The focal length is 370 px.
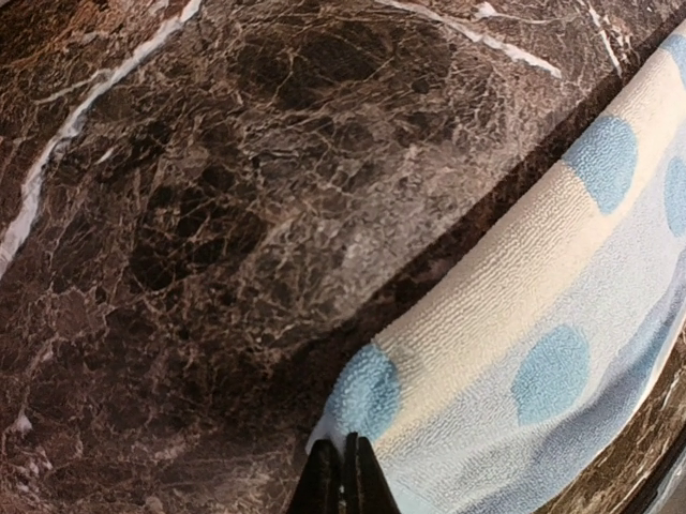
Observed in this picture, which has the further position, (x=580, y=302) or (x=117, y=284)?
(x=580, y=302)

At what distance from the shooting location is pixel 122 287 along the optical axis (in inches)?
3.56

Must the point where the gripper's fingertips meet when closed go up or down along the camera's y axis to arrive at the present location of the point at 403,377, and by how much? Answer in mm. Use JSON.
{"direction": "up", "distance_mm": 20}

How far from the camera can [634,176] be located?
11.8 centimetres

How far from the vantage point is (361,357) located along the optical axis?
97mm

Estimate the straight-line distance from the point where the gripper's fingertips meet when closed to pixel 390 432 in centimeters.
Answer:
1.7

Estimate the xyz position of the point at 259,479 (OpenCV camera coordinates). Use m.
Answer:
(-0.025, 0.074, 0.107)

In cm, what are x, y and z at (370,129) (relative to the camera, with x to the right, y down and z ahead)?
(1.1, -3.8, 10.3)

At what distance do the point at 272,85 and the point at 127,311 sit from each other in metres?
0.075

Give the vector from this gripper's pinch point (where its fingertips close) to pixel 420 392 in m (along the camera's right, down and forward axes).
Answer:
(0.023, -0.014, 0.009)

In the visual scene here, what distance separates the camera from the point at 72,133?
81mm

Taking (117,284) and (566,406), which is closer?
(117,284)

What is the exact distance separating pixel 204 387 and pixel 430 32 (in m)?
0.133

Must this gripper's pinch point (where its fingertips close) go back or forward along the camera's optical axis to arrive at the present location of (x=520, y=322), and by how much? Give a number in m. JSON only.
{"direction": "forward", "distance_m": 0.019}

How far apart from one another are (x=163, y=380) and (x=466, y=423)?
0.321ft

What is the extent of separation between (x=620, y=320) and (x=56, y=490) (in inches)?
9.55

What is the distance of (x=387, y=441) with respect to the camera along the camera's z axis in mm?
101

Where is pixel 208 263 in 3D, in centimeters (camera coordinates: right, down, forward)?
(-3.4, 0.2, 9.6)

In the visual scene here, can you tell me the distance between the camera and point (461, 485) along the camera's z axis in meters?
0.118

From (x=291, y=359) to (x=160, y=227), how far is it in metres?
0.053

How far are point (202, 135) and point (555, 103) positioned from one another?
0.130 m

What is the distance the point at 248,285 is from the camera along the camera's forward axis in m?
0.099

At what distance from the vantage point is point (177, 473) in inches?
3.92

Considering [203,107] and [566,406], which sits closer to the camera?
[203,107]

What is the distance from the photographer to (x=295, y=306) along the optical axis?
103mm
